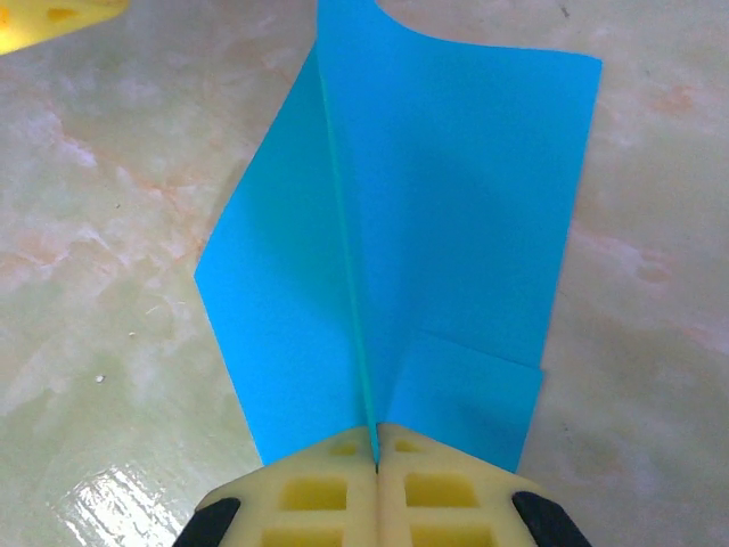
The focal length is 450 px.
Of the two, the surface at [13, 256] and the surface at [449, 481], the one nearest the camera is the surface at [449, 481].
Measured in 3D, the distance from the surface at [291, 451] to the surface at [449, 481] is 0.05 meters.
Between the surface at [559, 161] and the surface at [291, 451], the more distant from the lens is the surface at [559, 161].
